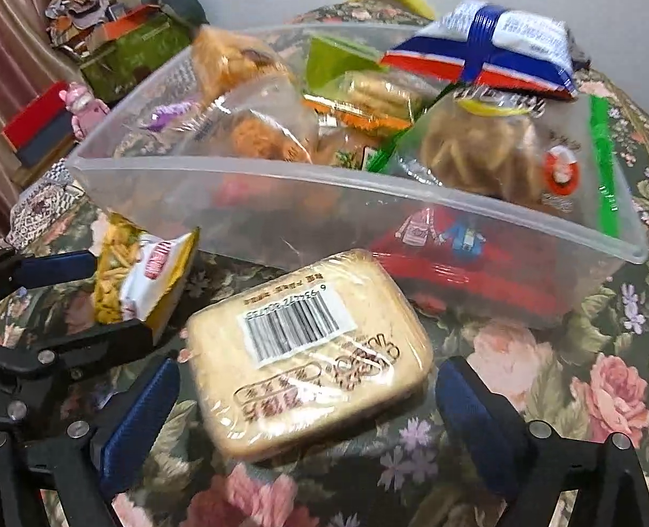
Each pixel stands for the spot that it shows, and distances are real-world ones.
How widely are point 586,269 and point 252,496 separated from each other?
0.127 metres

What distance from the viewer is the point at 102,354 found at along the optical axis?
0.319 feet

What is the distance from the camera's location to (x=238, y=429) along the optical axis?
0.075 meters

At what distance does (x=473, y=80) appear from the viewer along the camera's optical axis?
0.320ft

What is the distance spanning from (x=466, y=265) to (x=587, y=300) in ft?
0.269

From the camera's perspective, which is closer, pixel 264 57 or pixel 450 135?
pixel 450 135

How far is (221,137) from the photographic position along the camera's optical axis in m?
0.117

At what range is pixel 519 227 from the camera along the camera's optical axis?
7.2cm

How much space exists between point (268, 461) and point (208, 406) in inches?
1.38

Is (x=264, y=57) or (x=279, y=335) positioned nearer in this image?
(x=279, y=335)

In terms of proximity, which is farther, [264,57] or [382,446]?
[264,57]

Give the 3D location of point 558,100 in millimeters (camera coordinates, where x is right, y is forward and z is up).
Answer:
(74, 75, 51)

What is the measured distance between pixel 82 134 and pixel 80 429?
93.4cm

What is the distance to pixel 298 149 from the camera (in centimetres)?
11.8

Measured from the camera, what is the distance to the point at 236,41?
0.134 metres

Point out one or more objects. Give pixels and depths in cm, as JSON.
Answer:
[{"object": "barcode", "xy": [297, 327], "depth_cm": 9.1}]

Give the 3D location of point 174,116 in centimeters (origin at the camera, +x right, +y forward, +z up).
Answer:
(-6.7, 12.8, 6.7)

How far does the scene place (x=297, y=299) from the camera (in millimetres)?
96
